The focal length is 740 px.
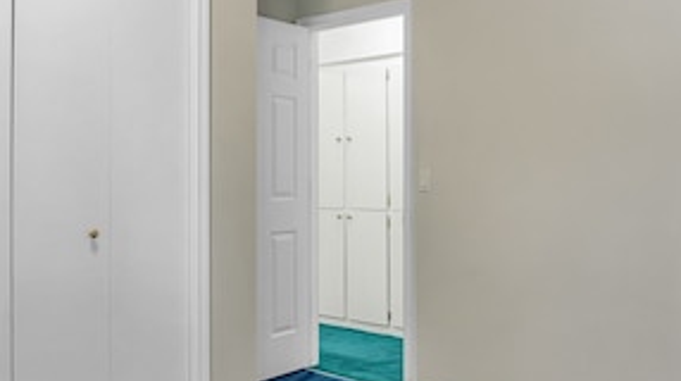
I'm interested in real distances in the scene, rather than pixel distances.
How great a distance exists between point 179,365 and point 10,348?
29.1 inches

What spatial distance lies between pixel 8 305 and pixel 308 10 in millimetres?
2574

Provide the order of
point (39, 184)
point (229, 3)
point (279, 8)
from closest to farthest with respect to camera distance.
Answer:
point (39, 184), point (229, 3), point (279, 8)

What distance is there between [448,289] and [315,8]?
6.21 ft

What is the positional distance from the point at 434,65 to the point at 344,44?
1.70 meters

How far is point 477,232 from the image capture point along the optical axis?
148 inches

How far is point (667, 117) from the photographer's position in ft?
10.1

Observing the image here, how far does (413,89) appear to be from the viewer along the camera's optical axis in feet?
13.2

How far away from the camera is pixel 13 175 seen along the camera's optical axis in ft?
9.03

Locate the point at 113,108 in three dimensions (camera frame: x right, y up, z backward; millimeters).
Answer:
(-923, 339, -3025)

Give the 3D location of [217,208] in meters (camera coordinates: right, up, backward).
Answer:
(-0.54, -0.08, -3.33)

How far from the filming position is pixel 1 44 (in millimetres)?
2706

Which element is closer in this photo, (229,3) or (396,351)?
(229,3)

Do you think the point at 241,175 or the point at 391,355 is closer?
the point at 241,175

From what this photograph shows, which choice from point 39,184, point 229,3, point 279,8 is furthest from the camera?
point 279,8

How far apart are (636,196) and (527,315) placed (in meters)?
0.79

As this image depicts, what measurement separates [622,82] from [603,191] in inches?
19.4

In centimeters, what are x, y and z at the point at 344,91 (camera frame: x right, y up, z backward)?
(3, 75, -552)

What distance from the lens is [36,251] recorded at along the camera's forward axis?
2825 mm

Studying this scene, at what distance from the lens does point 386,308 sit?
545cm

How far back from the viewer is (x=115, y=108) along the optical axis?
3.03m

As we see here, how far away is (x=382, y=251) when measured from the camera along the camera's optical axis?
17.9 feet

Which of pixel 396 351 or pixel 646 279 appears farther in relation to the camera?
pixel 396 351
